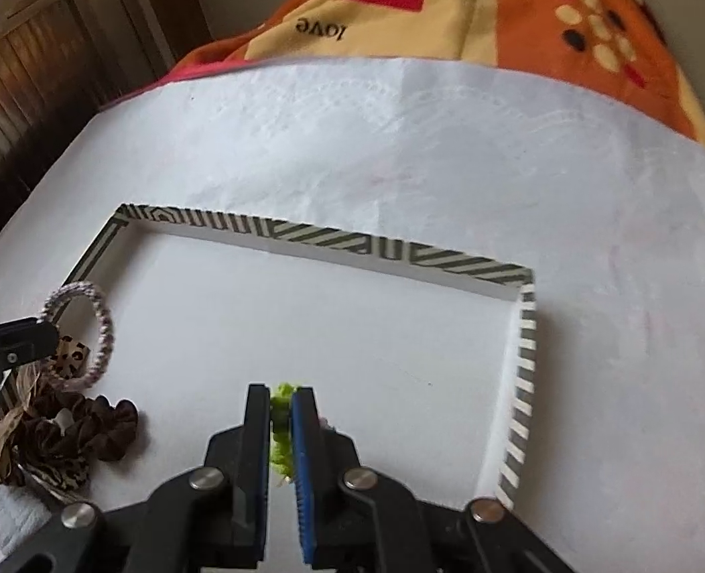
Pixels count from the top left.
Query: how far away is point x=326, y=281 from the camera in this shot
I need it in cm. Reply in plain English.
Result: The distance between the lens and point x=326, y=281 is 28.9 cm.
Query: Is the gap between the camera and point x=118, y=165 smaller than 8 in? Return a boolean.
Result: False
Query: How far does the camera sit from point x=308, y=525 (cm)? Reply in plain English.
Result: In this image, the depth of point x=308, y=525 is roughly 6.7 cm.
